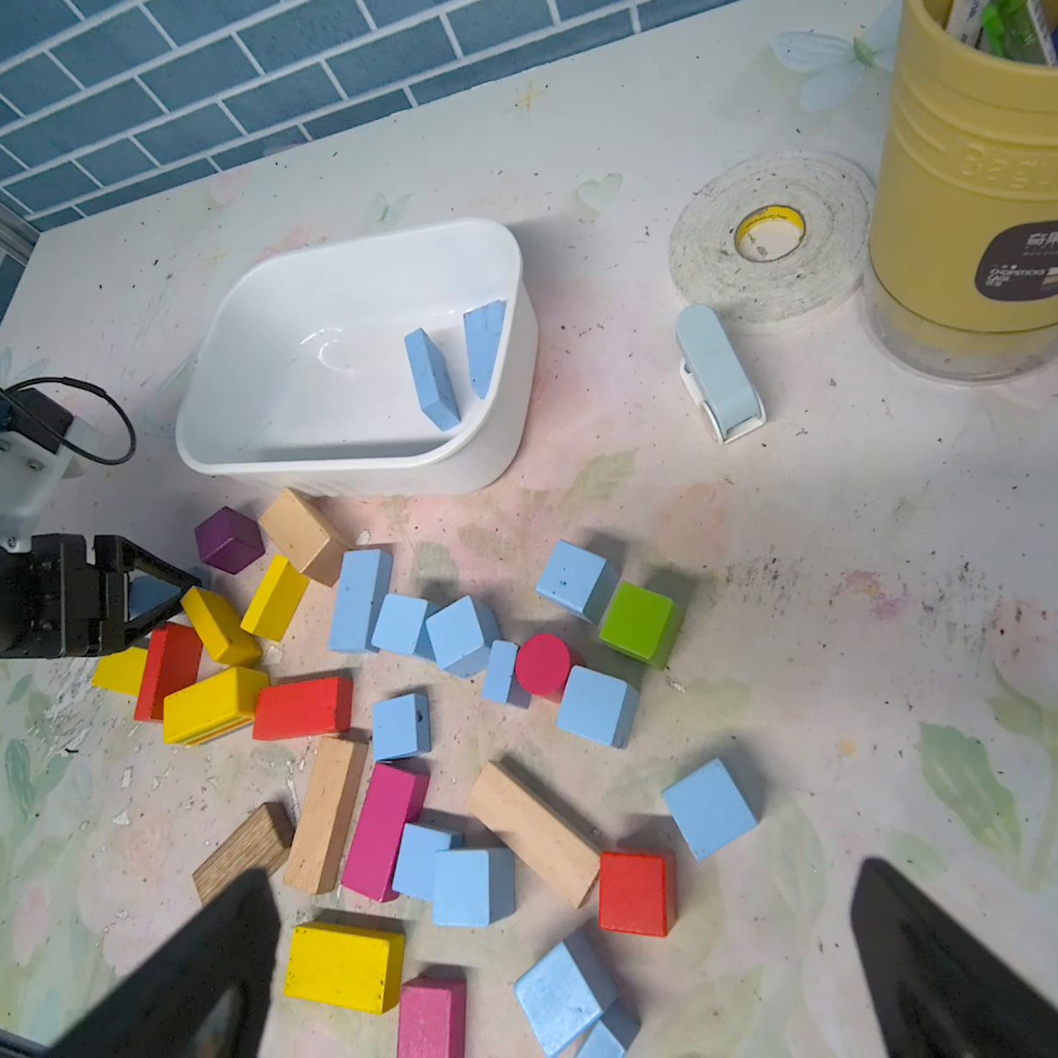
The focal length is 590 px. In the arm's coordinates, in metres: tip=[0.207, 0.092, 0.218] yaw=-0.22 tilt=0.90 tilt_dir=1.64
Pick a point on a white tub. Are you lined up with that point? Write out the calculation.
White tub: at (337, 473)
Where the gripper would land if it went straight down: (699, 840)
Gap right in the image ~ -0.199 m
Gap up in the image ~ 0.186 m
Image right, in the arm's axes = (cos(yaw), sin(yaw)) = (cos(-0.22), sin(-0.22)) = (0.976, -0.218)
Image up, in the arm's axes = (-sin(yaw), cos(yaw)) = (0.218, 0.976)
Move = gap right * image right + gap up * image up = -0.199 * (0.976, -0.218) + 0.186 * (0.218, 0.976) = (-0.154, 0.225) m
New position = tip + move = (0.207, 0.092) + (-0.154, 0.225) = (0.053, 0.317) m
Length of the move = sqrt((-0.154)**2 + 0.225**2) = 0.273 m
Lined up (within 0.02 m)? 0.273 >= 0.02, so no
